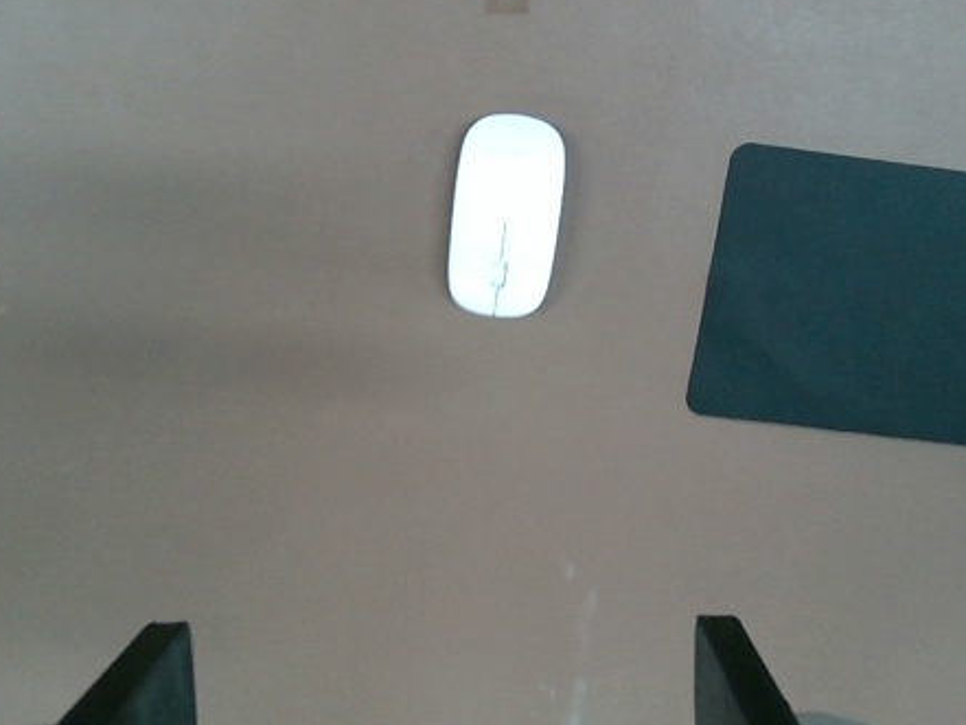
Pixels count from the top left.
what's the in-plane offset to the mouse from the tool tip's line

Roughly 0.013 m right and 0.094 m up.

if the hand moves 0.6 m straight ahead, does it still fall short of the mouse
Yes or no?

no

